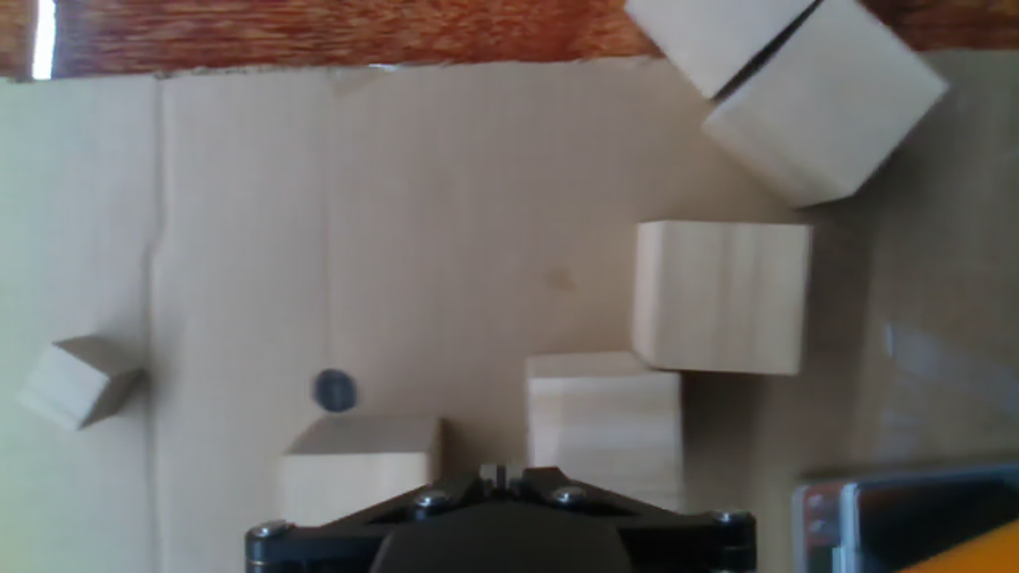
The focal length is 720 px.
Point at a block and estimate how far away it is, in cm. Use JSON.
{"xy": [720, 292], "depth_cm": 29.1}
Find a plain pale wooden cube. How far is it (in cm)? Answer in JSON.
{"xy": [819, 116], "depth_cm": 29.0}
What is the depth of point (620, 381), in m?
0.294
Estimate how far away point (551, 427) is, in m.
0.296
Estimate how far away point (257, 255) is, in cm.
35.0
